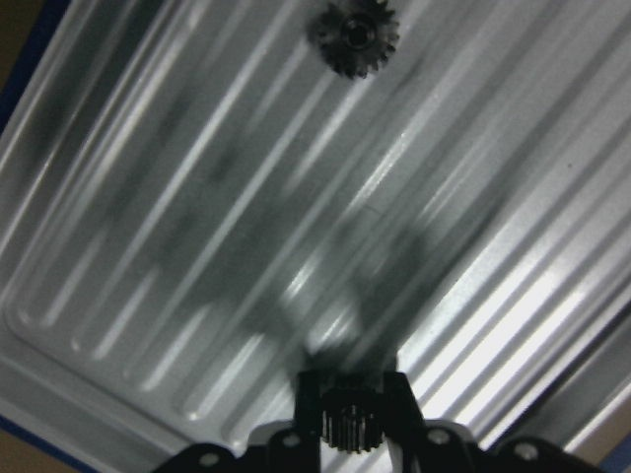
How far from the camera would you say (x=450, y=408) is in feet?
0.53

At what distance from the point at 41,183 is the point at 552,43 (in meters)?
0.16

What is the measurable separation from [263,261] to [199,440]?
0.07m

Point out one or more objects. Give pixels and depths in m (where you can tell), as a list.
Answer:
- ribbed metal tray [197,197]: 0.145 m
- small dark bearing gear [345,431]

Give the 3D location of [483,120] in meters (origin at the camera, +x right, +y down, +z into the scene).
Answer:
(0.050, -0.035, 0.137)

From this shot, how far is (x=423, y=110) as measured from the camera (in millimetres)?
137

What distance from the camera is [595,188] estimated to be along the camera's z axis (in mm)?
141

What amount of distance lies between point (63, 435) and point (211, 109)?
0.12m

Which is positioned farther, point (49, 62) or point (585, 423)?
point (585, 423)

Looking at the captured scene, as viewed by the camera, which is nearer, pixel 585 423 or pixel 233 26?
pixel 233 26

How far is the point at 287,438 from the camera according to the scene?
114mm

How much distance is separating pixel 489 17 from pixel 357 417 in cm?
12.4

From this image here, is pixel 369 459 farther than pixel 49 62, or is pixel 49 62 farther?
pixel 369 459

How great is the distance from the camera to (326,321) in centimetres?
15.4

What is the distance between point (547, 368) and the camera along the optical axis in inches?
6.19

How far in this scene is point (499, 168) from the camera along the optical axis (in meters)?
0.14

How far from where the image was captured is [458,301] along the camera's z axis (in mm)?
151

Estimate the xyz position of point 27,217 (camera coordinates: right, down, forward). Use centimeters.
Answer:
(-9.3, -0.6, 14.7)
